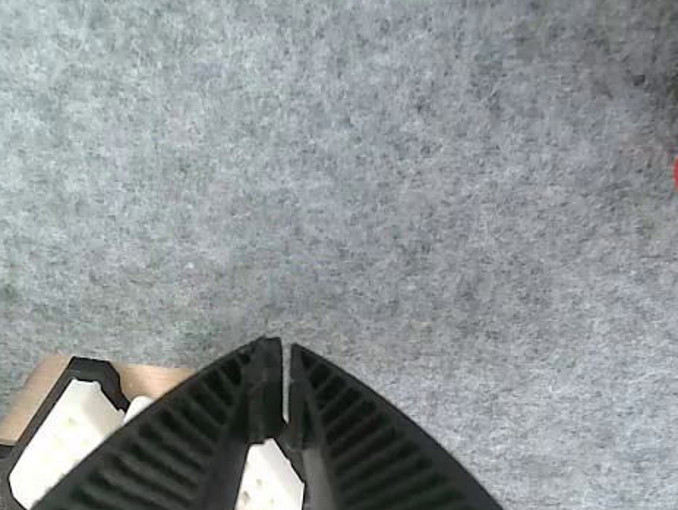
Question: What's nearer the camera in this picture, the point at (x=397, y=494) or the point at (x=173, y=103)? Answer in a sentence.
Answer: The point at (x=397, y=494) is the nearer one.

Question: What's nearer the camera in this picture, the point at (x=384, y=32) or the point at (x=112, y=418)? Answer in a sentence.
Answer: The point at (x=384, y=32) is the nearer one.

Question: What's nearer the camera in this picture, the point at (x=618, y=307) or the point at (x=393, y=469)? Answer in a sentence.
Answer: The point at (x=393, y=469) is the nearer one.

Question: In this picture, how far from the camera is the point at (x=295, y=116)? Tell me briefly.
Answer: Roughly 18.4 cm.

Question: What's the 3D distance the point at (x=393, y=469) to the point at (x=173, y=103)? Tell me briefly.
Answer: Best guess: 12.7 cm.

Question: Distance between the point at (x=384, y=32) and the point at (x=112, y=418) please
Answer in a sentence.
Answer: It comes to 16.5 cm.

